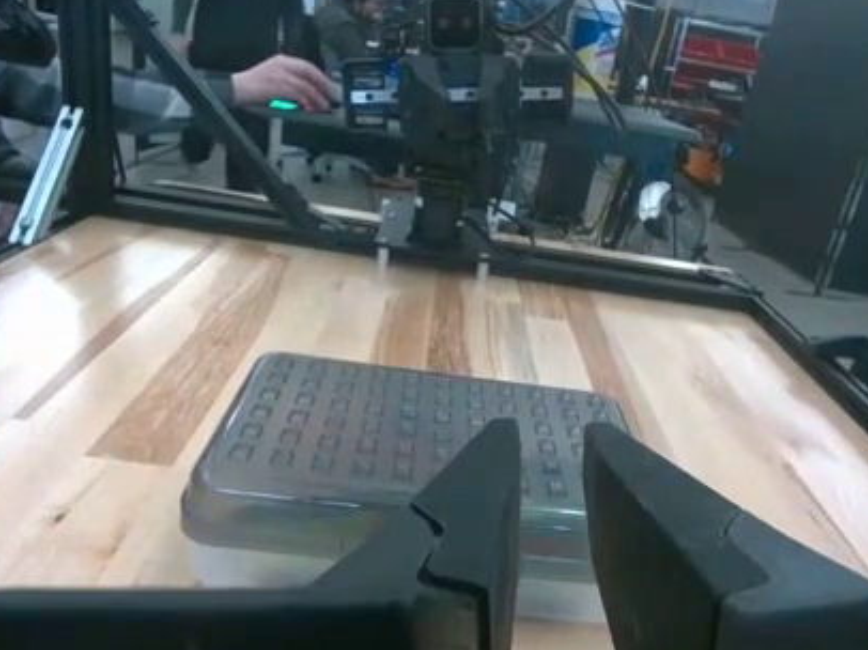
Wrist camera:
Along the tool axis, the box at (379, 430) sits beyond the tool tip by 0.193 meters.
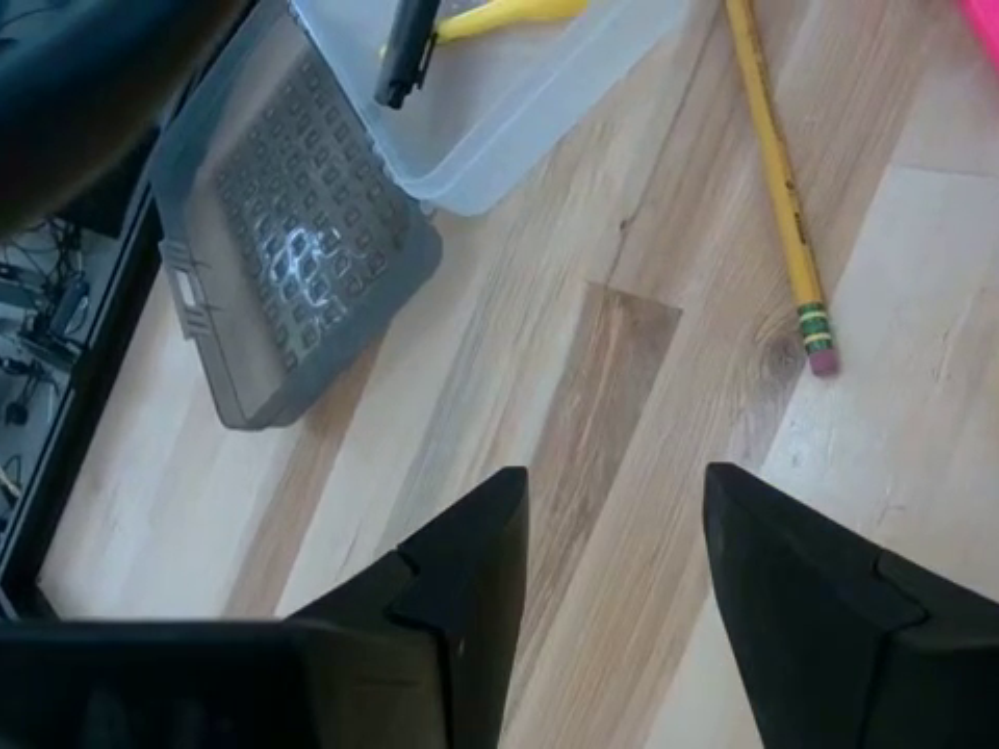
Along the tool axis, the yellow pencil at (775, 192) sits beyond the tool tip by 0.121 meters.
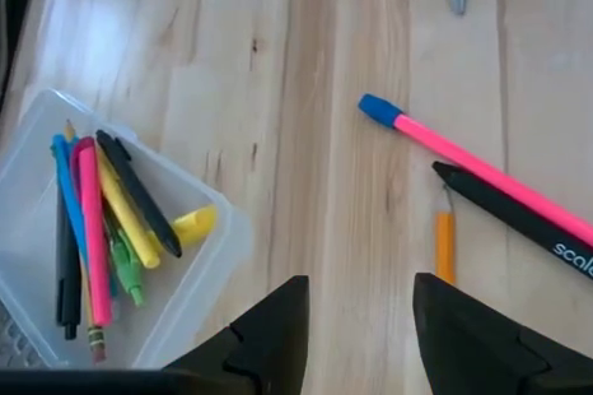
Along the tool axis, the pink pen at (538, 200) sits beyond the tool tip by 0.067 meters.
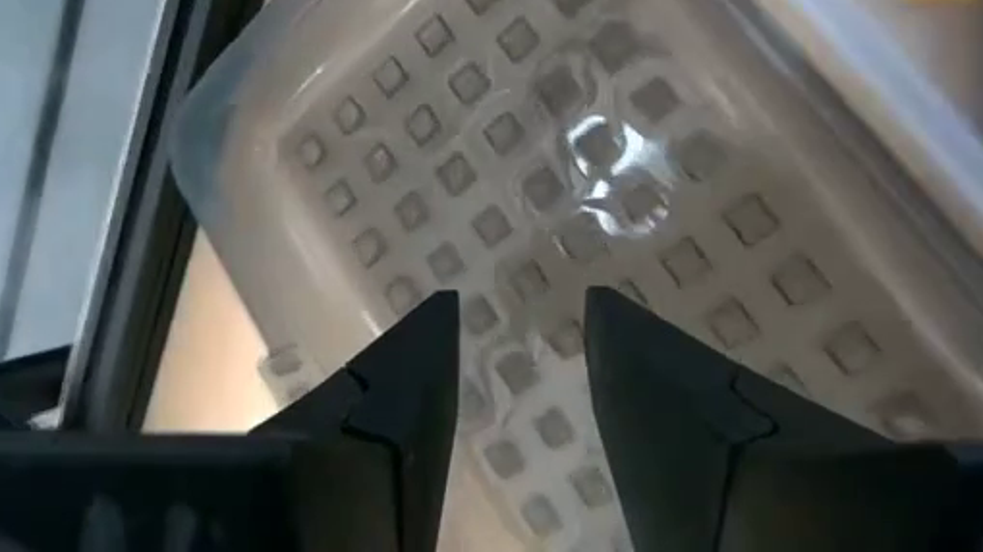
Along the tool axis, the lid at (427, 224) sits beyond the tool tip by 0.064 meters.
